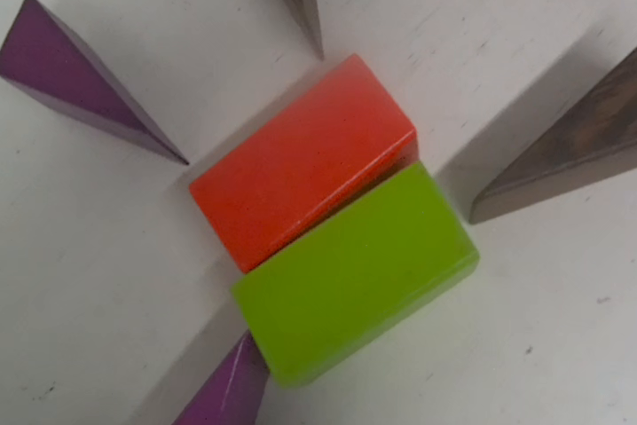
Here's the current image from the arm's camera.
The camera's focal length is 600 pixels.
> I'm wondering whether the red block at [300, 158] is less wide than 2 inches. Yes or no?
yes
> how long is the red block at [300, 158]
2.3 inches
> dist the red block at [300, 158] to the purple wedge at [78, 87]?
2.9 inches
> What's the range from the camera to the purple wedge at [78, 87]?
7.1 inches
